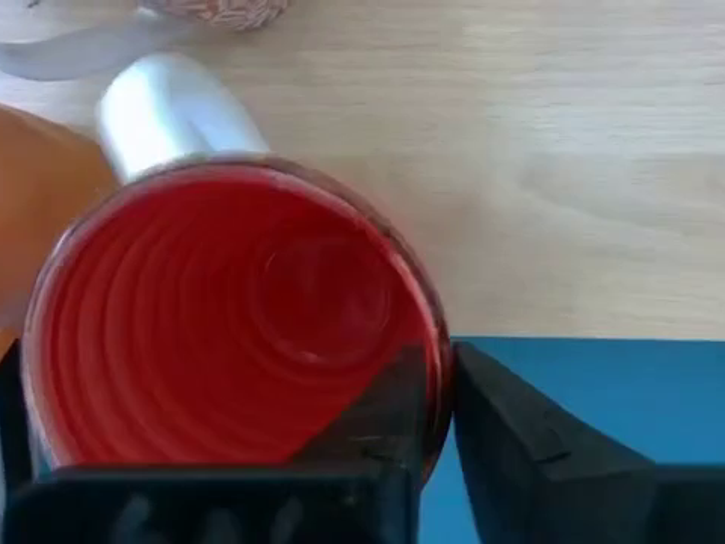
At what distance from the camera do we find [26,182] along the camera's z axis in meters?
0.15

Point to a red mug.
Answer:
(225, 333)

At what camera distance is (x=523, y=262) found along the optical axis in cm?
18.7

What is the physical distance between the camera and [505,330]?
0.629 feet

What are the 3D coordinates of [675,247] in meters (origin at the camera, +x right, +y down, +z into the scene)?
(0.119, -0.009, 0.177)

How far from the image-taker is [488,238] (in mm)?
187

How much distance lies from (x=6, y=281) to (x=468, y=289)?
0.15 metres

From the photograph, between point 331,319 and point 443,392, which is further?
point 331,319

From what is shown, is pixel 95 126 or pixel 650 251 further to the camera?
pixel 95 126

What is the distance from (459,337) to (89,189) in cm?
15.0

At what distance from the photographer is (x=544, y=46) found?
0.17m

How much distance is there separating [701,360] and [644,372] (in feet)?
0.09

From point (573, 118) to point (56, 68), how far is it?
20.4 centimetres

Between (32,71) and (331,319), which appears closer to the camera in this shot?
(331,319)

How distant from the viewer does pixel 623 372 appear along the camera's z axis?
231 millimetres

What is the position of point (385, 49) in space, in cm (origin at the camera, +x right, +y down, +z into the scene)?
(0.9, -8.4, 18.4)

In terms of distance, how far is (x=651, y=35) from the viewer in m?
0.17

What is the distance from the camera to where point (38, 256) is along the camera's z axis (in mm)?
159
